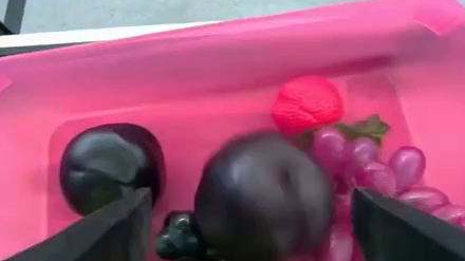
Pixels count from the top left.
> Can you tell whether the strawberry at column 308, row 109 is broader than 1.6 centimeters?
Yes
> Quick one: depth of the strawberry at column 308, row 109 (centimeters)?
The strawberry at column 308, row 109 sits about 18.3 centimeters away.
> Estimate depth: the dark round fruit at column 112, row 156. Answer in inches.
Roughly 6.5 inches from the viewpoint.
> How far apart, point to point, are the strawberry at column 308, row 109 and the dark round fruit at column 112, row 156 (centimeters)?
~10.4 centimeters
